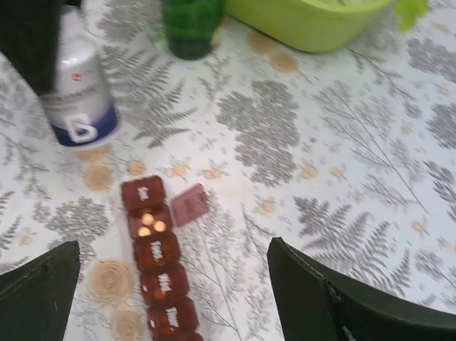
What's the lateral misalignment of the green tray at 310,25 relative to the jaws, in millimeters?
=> It's 136 mm right.
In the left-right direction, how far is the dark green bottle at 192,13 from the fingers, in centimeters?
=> From here, 1.6 cm right.
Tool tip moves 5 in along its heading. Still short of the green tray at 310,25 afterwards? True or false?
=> true
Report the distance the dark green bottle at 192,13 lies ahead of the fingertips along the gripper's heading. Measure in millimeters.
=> About 287 mm.
